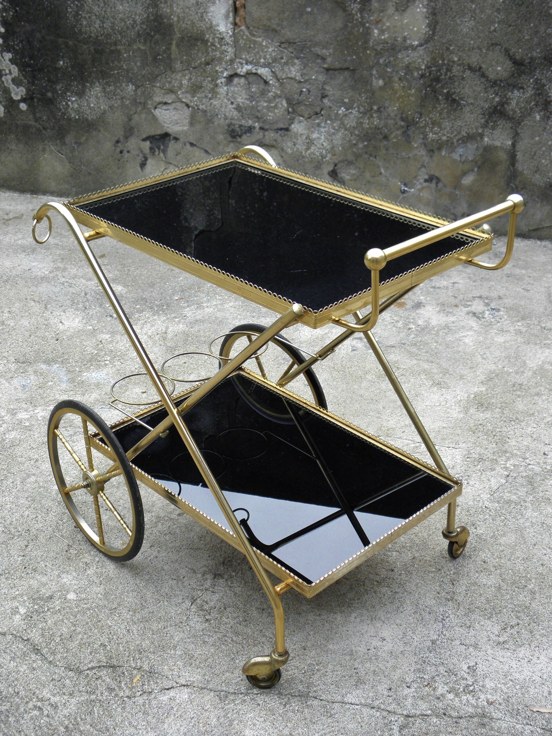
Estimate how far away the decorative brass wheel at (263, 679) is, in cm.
152.4
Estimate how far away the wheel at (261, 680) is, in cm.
152.4
